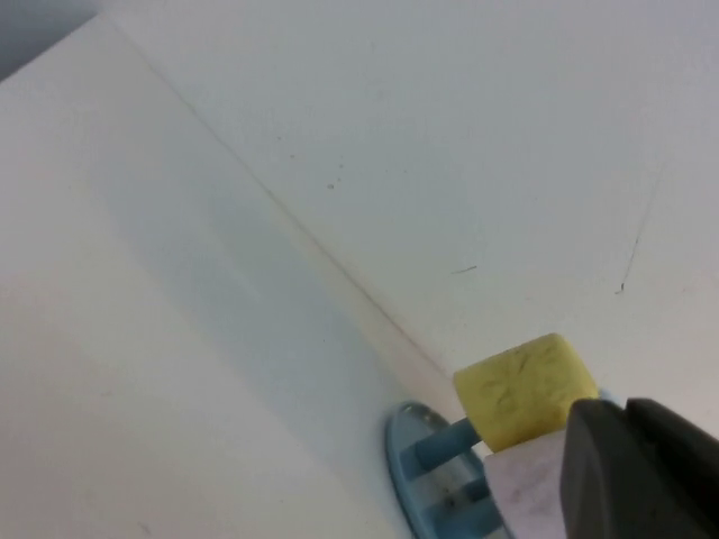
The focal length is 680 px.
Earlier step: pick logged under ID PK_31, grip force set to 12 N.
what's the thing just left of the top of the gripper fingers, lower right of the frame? It's a yellow block that looks like a sponge or a bar of soap.
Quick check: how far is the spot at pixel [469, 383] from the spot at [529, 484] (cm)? roughly 9.7 centimetres
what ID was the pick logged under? The pick was logged under PK_31.
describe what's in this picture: A tilted view of a mostly bare white surface and wall, with a yellow block and a pale pinkish one on a slatted blue-grey holder beside dark gripper fingers at the lower right.
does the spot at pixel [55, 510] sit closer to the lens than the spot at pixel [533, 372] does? yes
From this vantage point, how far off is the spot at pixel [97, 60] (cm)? roughly 49.0 centimetres
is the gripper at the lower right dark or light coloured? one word Dark
